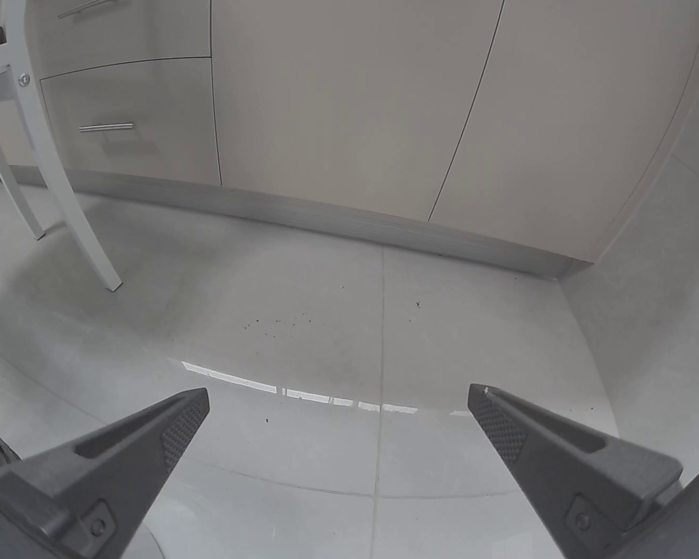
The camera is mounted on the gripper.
[request] How far does the point at (510,304) lie from the point of view of this shot?
(A) 257.6cm
(B) 53.3cm
(C) 117.2cm
[reply] (B) 53.3cm
[request] Distance of the point at (517,405) from camera < 10cm?
(A) Yes
(B) No
[reply] (A) Yes
[request] Tell me the distance from the camera to the point at (175,266).
(A) 22.9cm
(B) 44.9cm
(C) 88.1cm
[reply] (B) 44.9cm
[request] Is the point at (108,390) out past 50cm from the camera?
(A) No
(B) Yes
[reply] (A) No
[request] Give me the range from the camera to the point at (310,412).
(A) 33.8cm
(B) 17.8cm
(C) 64.1cm
[reply] (A) 33.8cm
